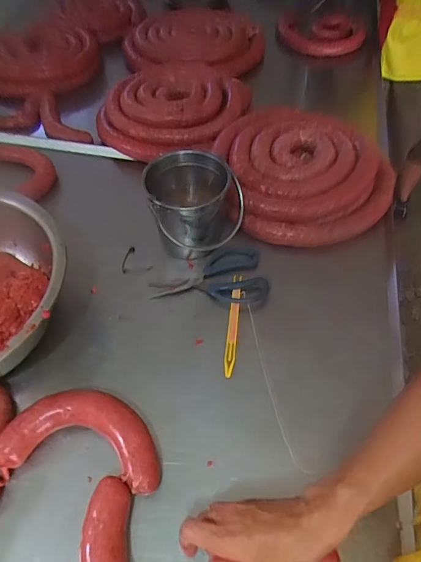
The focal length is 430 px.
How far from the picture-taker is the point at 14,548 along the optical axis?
1.588 feet

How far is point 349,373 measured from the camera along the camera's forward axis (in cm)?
62.4

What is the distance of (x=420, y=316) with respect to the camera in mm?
1633

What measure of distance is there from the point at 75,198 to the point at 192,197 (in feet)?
0.82

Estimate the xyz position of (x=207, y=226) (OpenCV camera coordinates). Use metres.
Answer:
(-0.005, -0.090, 0.712)

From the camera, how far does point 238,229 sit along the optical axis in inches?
28.63

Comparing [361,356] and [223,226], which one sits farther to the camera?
[223,226]

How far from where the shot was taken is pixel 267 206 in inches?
29.06

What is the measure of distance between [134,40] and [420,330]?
1355mm

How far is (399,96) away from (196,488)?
1.06 meters

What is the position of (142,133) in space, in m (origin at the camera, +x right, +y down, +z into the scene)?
(-0.132, -0.288, 0.837)

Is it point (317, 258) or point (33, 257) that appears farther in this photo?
point (317, 258)

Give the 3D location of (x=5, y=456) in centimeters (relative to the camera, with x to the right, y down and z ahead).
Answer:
(-24.6, 21.0, 51.5)

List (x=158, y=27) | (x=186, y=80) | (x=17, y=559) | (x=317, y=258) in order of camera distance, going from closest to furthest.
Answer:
(x=17, y=559) < (x=317, y=258) < (x=186, y=80) < (x=158, y=27)

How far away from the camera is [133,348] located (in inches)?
24.75

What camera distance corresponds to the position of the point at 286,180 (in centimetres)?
76.4

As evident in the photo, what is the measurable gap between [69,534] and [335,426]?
351mm

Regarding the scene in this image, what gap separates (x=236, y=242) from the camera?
2.377 feet

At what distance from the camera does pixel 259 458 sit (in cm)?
54.2

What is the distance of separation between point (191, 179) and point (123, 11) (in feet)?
2.20

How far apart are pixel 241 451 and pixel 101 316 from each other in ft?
0.94

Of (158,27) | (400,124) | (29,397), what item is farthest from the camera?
(400,124)

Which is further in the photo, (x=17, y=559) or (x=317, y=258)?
(x=317, y=258)
